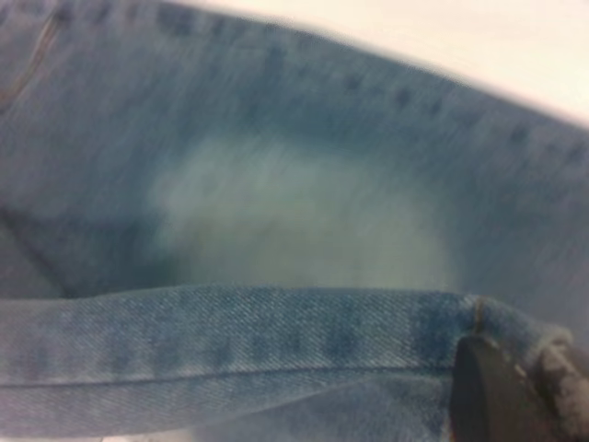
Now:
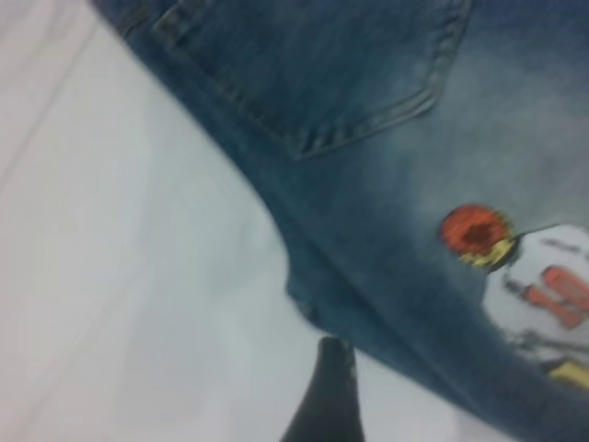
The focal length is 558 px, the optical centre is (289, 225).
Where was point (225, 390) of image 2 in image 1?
out of view
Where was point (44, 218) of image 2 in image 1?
out of view
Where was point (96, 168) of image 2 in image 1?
out of view
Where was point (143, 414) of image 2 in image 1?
out of view
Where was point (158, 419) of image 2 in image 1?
out of view
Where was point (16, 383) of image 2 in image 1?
out of view
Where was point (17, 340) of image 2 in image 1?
out of view
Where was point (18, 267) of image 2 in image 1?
out of view
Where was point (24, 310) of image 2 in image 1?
out of view
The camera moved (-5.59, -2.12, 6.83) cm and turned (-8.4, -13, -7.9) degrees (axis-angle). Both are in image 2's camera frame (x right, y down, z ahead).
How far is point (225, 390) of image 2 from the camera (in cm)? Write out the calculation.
In image 1: out of view, so can't triangulate
Depth by eye ≈ 27.7 cm
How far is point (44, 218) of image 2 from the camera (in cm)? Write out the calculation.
In image 1: out of view, so can't triangulate
Depth by eye ≈ 35.6 cm
